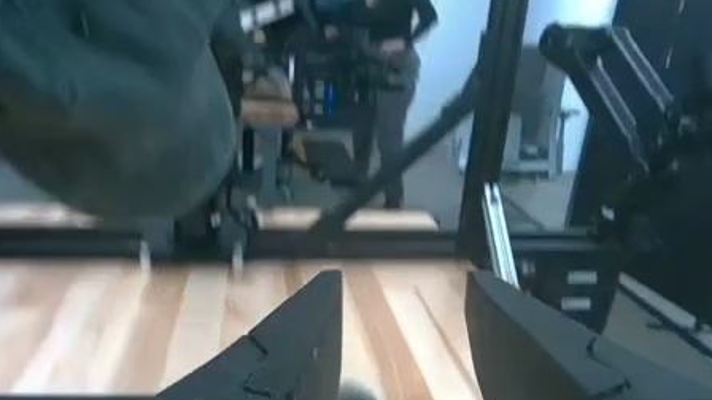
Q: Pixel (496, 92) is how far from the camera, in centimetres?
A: 62 cm
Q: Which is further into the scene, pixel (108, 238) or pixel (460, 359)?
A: pixel (108, 238)
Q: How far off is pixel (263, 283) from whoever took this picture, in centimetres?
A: 59 cm
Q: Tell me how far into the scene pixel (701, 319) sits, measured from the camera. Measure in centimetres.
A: 219 cm
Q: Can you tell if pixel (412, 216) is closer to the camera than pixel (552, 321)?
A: no
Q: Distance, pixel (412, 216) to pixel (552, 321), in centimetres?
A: 74 cm
